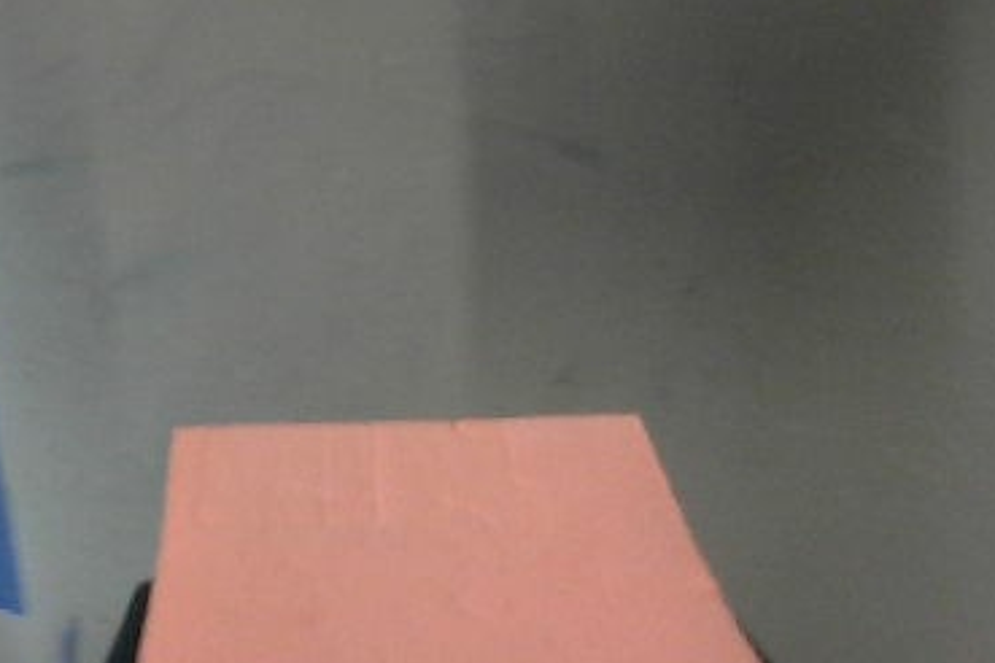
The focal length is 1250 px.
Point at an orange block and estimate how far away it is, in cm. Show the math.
Position in the image: (424, 626)
Endpoints: (146, 625), (734, 625)
Size in the image = 734 - 146 = 588 px
Actual size ≈ 5.8 cm
Distance from the camera = focal length * actual size / size in the image = 1250 * 5.8 / 588 = 12.3 cm
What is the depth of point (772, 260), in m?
0.258
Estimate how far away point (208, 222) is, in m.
0.254
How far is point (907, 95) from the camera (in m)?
0.252
